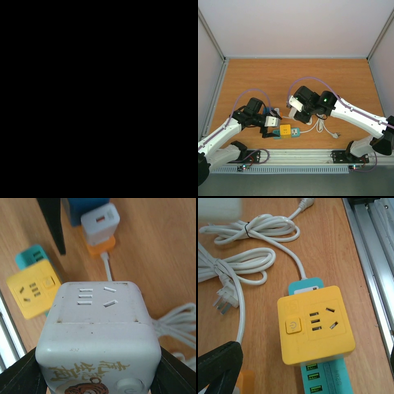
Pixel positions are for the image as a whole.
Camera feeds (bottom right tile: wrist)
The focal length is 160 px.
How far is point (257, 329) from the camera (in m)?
0.228
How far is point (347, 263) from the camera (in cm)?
26.8
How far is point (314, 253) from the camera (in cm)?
28.1
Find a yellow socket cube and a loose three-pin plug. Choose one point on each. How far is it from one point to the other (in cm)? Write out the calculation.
Yellow socket cube: at (314, 325), depth: about 13.3 cm
Loose three-pin plug: at (225, 298), depth: about 21.9 cm
Offset in the image plane: about 12.6 cm
Depth offset = 21.9 - 13.3 = 8.6 cm
Total distance = sqrt(offset in the image plane^2 + depth offset^2) = sqrt(12.6^2 + 8.6^2) = 15.3 cm
